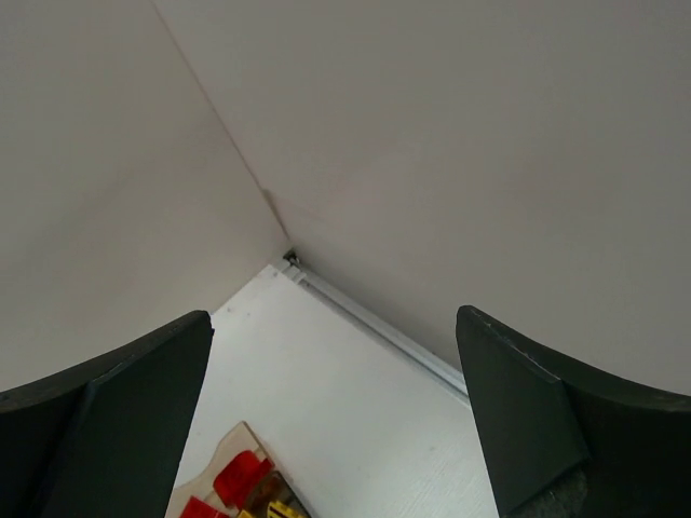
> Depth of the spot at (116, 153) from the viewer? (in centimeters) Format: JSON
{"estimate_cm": 53.4}
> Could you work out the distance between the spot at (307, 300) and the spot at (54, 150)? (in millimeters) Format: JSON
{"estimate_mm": 399}
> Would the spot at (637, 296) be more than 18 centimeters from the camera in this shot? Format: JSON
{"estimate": true}
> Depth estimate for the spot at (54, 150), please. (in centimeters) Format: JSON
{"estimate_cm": 49.0}
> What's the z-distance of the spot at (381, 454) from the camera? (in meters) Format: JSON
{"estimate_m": 0.515}
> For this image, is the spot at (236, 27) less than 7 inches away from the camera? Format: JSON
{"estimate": false}
